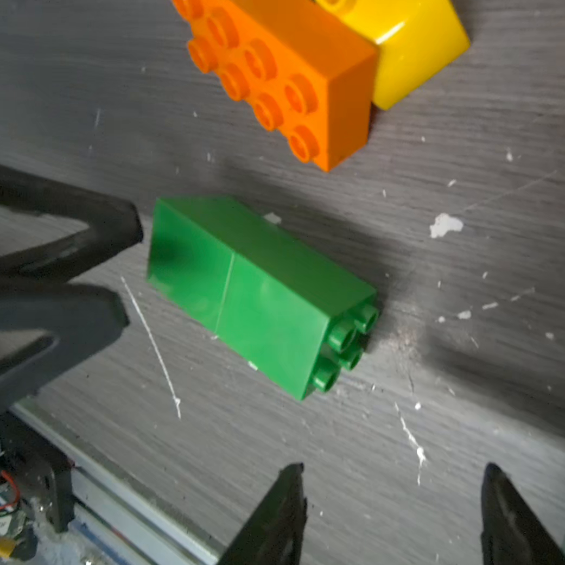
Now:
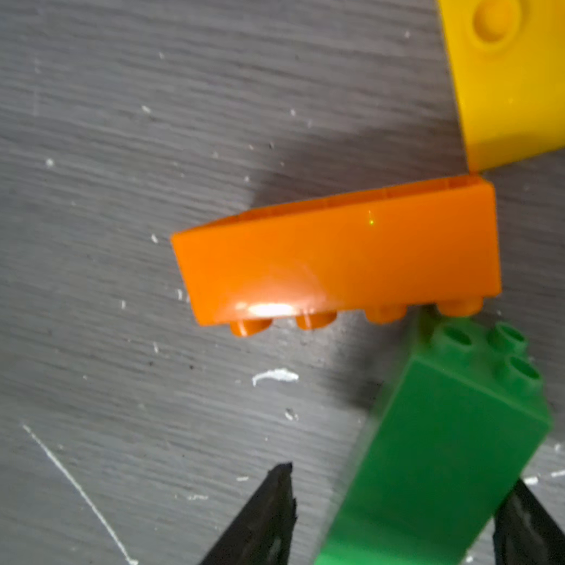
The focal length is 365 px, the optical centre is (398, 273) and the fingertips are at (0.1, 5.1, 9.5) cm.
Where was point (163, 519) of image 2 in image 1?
[195, 359]
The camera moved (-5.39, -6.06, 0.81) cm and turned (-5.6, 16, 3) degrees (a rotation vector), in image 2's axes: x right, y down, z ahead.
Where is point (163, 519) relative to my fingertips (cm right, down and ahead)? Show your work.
Match in image 1: (195, 359)
Lens distortion: small
With the camera's turn undone = (195, 359) rotated by (5.6, -16, -3) degrees = (45, 353)
Parallax in y = 353 - 519 = -166 px
Pixels from centre = 353 - 273 = 80 px
Depth = (focal length * move down - pixels from centre * move ahead) / parallax = (365 * (-6.06) - 80 * 0.81) / (-166) = (-2211.9 - 64.8) / (-166) = -2276.7 / (-166) = 13.7 cm
Right of the camera ~ -8.8 cm
Down from the camera ~ 8.6 cm
From the fingertips = (right, down, depth) - fingertips = (-8.8, 8.6, 13.7) - (0.1, 5.1, 9.5) = (-8.9, 3.5, 4.2) cm
Would closing now pinch that exact spot? no
